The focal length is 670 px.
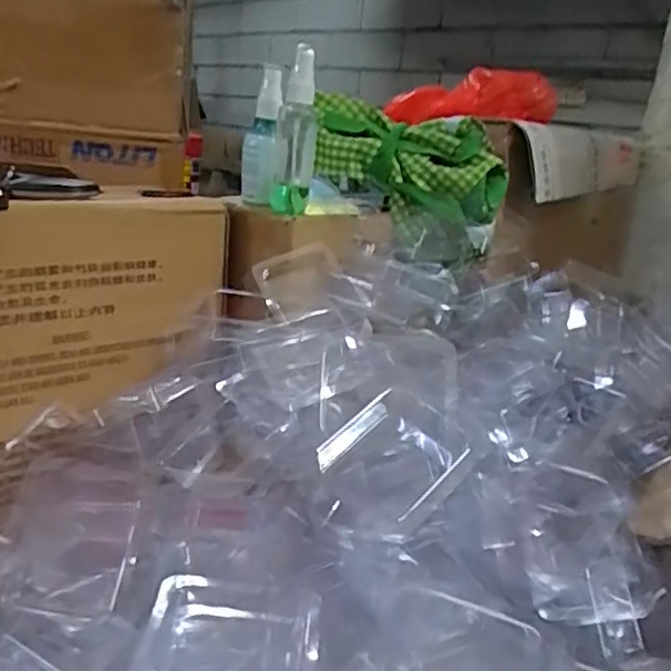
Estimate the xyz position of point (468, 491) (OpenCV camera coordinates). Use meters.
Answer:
(0.090, 0.105, 0.452)

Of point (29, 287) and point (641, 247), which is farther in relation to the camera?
point (641, 247)

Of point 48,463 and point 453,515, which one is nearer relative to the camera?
point 453,515

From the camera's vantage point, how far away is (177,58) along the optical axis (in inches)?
27.42

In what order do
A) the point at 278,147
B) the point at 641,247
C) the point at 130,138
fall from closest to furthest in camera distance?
the point at 278,147, the point at 130,138, the point at 641,247

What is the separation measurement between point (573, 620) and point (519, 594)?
34 millimetres

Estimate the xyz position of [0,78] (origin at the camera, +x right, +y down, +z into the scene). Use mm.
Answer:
(-349, -269, 701)

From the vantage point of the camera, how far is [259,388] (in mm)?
528

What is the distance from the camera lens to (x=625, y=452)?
53.7cm

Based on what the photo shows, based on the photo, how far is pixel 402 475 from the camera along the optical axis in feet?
1.526

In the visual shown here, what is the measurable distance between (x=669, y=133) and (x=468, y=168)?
0.455 meters

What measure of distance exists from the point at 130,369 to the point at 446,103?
1.621ft

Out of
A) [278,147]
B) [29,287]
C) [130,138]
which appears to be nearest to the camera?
[29,287]

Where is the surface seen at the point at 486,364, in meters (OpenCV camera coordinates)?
(0.122, 0.024, 0.544)

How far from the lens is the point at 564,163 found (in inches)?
31.62

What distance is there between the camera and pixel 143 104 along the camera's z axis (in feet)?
2.742

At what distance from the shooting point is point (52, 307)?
1.700 feet

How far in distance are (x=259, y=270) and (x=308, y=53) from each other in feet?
0.655

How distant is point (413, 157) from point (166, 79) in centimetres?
31.1

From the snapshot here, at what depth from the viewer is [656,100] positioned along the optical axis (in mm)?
940

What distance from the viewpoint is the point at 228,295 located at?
1.704ft

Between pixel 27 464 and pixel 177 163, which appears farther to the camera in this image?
pixel 177 163

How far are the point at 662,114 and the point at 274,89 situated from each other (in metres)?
0.611
